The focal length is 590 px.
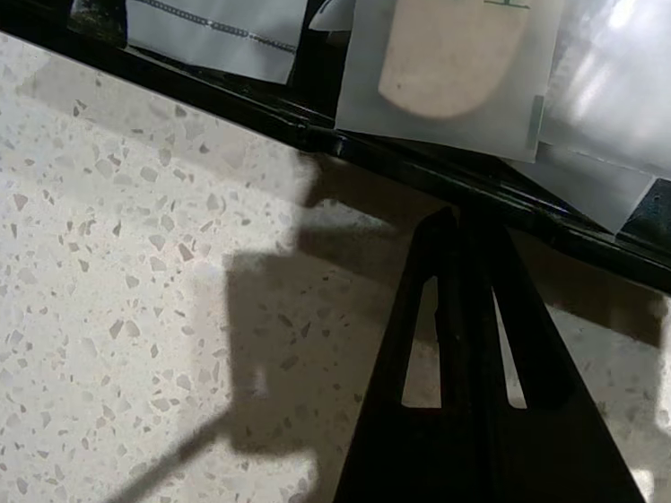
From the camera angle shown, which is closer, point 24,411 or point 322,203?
point 322,203

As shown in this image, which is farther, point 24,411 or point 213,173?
point 24,411

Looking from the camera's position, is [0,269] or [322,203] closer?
[322,203]

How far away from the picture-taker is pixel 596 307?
143 mm

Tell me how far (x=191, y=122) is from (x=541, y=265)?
99mm

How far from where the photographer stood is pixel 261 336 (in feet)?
0.54

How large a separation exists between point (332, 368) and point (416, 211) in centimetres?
4.9

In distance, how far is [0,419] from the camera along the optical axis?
185 millimetres

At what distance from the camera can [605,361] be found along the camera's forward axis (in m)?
0.14

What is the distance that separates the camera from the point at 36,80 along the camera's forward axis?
169 mm

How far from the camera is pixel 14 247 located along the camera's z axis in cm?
17.7

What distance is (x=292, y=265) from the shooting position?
16.0 centimetres

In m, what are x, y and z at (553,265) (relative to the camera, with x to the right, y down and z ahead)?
(0.056, 0.004, 0.143)

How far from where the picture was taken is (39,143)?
0.562ft

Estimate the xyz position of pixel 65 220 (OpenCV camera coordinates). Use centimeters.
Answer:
(-7.4, -0.9, 17.2)

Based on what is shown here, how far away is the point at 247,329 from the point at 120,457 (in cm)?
5.6

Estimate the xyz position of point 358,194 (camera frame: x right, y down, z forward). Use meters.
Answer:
(0.006, -0.015, 0.153)

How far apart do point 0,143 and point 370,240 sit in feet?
0.35

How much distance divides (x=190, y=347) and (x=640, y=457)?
0.414 ft

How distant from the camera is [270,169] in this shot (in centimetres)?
15.8
